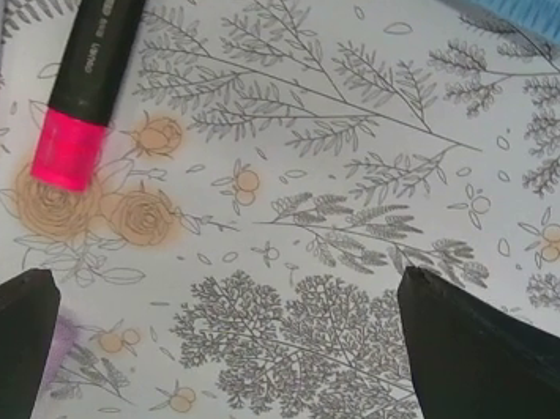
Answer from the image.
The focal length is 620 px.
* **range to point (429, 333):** 13.0 cm.
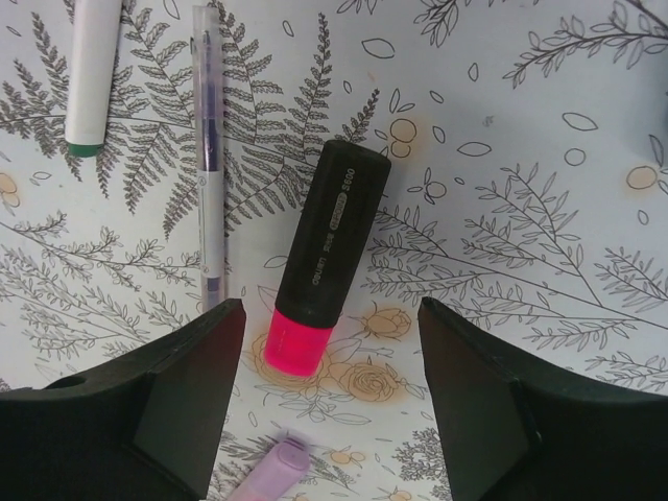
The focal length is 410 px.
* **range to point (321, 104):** 13.9 cm.
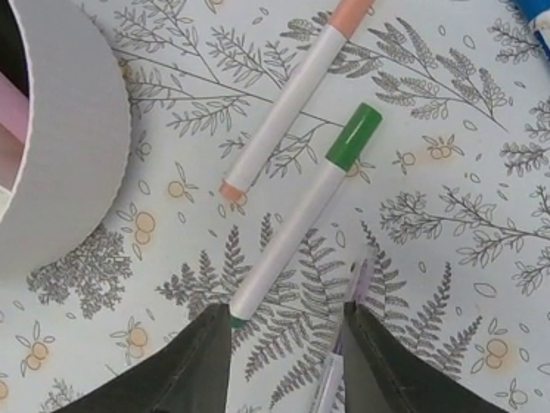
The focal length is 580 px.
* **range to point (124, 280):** 30.3 cm.
